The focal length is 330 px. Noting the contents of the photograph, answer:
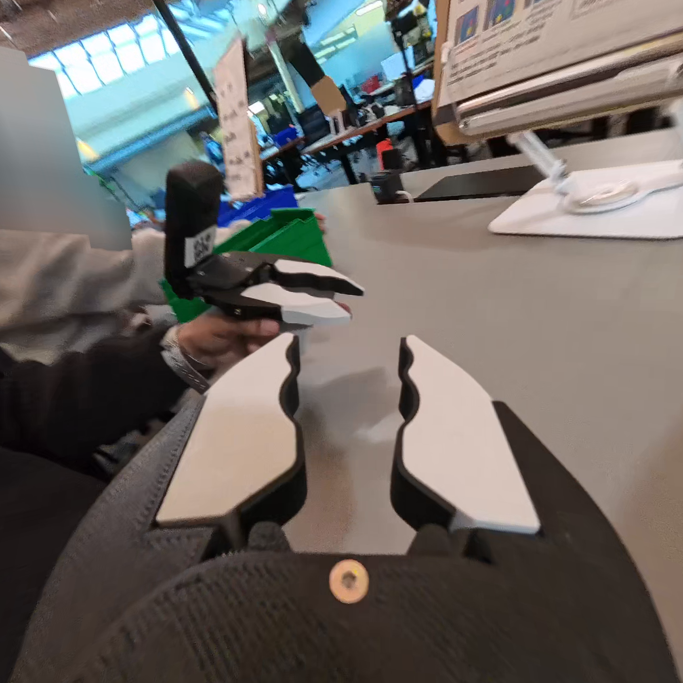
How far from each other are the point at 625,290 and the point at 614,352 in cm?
7.9

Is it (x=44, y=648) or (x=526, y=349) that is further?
(x=526, y=349)

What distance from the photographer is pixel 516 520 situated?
0.06 meters

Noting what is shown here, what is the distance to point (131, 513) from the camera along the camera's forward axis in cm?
6.3

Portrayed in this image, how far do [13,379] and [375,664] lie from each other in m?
0.47

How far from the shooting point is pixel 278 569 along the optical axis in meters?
0.05

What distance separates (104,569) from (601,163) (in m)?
0.66

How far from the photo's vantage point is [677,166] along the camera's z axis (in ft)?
1.24

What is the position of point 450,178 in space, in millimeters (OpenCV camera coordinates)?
(236, -349, 708)

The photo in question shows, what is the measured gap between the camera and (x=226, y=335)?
1.016 feet

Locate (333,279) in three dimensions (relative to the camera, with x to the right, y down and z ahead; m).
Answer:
(-0.006, -0.058, 0.310)

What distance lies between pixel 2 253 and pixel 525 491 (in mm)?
823

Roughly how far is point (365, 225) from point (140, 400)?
545 mm

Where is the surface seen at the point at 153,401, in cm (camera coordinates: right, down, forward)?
(-20.4, 6.6, 35.9)

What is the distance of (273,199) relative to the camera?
919mm

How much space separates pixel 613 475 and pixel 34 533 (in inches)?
15.36

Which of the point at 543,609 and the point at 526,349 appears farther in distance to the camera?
the point at 526,349

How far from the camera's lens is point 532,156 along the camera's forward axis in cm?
41.1

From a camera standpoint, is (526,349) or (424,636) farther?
(526,349)

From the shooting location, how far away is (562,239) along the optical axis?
375 millimetres

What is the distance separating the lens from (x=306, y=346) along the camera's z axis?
0.44 m
